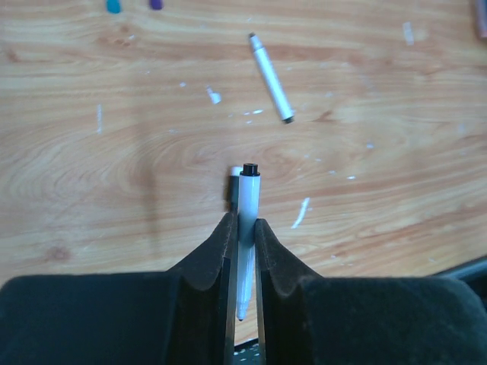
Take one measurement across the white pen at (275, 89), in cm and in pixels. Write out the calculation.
Physical span ≈ 8.5 cm
Opposite edges: (251, 34), (290, 121)
Span in pixels = √((290 − 251)² + (121 − 34)²) = 95 px
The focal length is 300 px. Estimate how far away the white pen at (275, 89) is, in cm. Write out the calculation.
Depth = focal length × physical span ÷ span in pixels = 300 × 8.5 ÷ 95 = 26.8 cm
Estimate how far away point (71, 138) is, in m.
0.22
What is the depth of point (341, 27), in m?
0.31
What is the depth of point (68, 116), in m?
0.22
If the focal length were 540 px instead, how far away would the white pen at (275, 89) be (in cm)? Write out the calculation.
Depth = focal length × physical span ÷ span in pixels = 540 × 8.5 ÷ 95 = 48.3 cm
